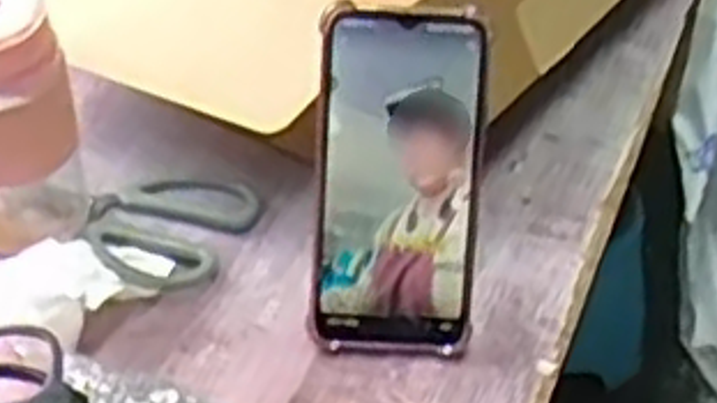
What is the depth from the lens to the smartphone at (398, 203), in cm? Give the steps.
Edge pixels: (407, 10), (392, 352)
Physical size parallel to the image plane ≈ 16.4 cm
Apparent size = √((407 − 392)² + (352 − 10)²) = 342 px
Focal length ≈ 1330 px
Distance = focal length × physical size / apparent size = 1330 × 16.4 / 342 = 63.8 cm
